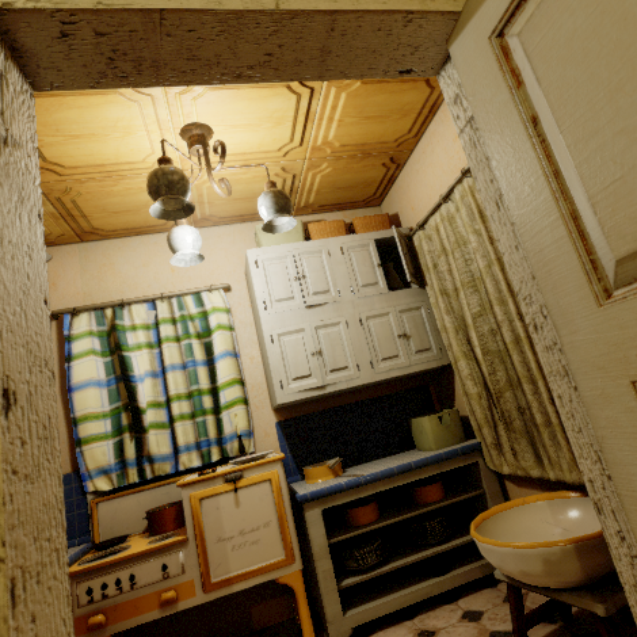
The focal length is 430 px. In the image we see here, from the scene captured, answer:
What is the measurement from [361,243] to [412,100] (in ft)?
3.48

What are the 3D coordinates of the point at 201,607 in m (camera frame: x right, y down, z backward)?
(-0.75, 1.87, -2.96)

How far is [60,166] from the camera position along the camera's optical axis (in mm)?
2522

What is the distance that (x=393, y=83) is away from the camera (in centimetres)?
242

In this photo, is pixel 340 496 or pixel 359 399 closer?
pixel 340 496

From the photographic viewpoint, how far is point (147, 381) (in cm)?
315

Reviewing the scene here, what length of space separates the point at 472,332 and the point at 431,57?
68.0 inches

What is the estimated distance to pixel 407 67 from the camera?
123 centimetres

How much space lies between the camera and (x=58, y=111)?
2136 millimetres

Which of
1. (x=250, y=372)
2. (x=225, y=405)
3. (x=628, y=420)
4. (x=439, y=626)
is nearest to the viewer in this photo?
(x=628, y=420)

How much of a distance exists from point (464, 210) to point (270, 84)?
1.30 meters

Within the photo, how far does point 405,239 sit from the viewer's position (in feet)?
11.0

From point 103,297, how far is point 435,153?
265 centimetres

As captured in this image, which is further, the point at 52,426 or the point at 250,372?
the point at 250,372

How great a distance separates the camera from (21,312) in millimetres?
802

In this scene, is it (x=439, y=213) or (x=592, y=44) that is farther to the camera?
(x=439, y=213)

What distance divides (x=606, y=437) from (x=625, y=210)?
1.56ft

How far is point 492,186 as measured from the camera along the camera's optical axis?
3.75 feet

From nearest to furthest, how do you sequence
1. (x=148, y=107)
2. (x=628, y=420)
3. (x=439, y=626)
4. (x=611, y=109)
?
(x=611, y=109)
(x=628, y=420)
(x=148, y=107)
(x=439, y=626)

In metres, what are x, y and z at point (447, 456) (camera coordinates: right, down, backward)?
(0.84, 0.87, -2.80)

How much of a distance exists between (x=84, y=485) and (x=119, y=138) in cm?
220

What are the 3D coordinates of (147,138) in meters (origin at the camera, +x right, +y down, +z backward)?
(-0.97, -1.03, -2.45)

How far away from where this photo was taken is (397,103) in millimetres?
2605
